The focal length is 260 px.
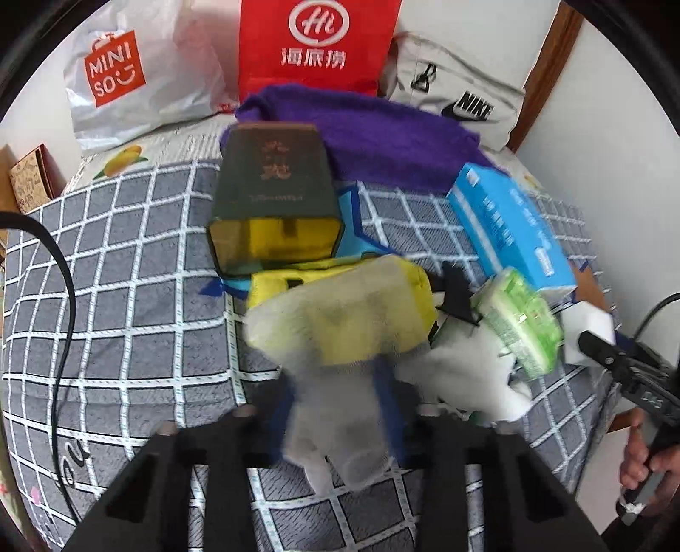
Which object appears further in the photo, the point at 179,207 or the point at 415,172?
the point at 415,172

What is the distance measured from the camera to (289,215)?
13.3cm

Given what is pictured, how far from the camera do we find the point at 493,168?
29.0 centimetres

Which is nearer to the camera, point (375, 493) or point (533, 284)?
point (375, 493)

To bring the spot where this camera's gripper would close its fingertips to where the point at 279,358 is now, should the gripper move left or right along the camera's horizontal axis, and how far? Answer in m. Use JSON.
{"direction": "left", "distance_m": 0.027}

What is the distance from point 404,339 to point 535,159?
79.1cm

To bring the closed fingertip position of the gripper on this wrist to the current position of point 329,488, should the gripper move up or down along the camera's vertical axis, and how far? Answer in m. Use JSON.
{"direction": "down", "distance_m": 0.075}

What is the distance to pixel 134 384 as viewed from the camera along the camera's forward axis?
123mm

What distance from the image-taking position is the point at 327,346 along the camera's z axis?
0.423 ft

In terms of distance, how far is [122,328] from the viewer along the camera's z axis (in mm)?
139

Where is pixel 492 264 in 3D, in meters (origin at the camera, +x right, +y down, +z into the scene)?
(0.148, -0.029, 0.214)

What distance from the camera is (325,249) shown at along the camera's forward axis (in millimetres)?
165

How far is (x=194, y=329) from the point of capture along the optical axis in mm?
152

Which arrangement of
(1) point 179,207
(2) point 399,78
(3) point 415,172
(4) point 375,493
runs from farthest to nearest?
(2) point 399,78 → (3) point 415,172 → (1) point 179,207 → (4) point 375,493

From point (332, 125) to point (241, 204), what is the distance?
255mm

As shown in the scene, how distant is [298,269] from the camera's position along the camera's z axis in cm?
16.7

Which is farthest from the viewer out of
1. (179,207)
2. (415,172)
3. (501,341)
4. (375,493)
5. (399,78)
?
(399,78)

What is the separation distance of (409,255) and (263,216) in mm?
132

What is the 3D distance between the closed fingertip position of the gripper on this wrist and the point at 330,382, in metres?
0.010

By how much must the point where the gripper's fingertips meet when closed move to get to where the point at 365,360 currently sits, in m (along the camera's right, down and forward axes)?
(0.016, -0.001, 0.000)

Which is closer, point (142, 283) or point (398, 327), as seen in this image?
point (398, 327)

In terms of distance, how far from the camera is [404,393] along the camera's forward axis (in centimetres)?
8.8

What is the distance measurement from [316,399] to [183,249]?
14.8cm

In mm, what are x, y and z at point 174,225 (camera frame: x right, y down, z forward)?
(-133, -58, 180)

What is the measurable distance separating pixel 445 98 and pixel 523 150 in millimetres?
446

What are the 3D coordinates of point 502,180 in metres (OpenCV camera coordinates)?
(0.182, -0.125, 0.222)

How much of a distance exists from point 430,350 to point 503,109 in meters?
0.543
